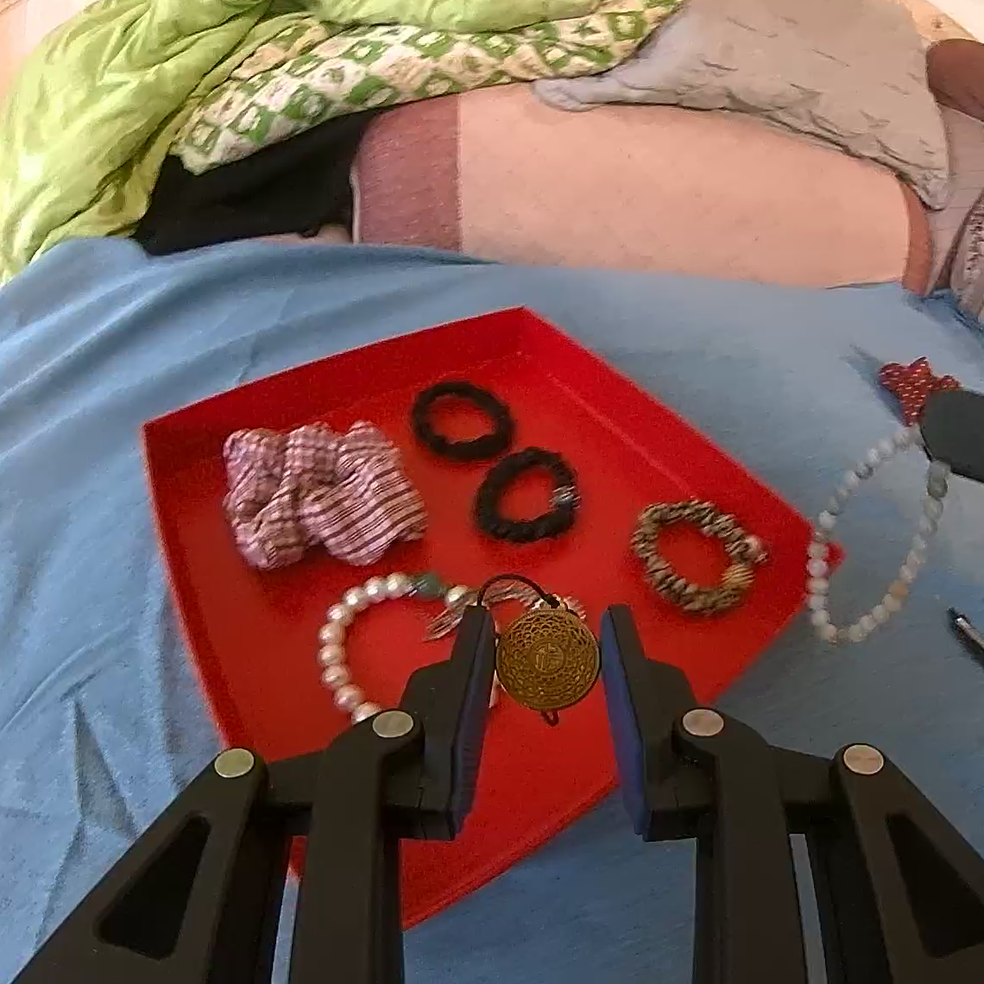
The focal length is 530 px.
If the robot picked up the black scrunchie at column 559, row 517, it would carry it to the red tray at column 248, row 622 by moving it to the left in the frame.
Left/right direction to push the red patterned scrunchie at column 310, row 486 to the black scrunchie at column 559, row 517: right.
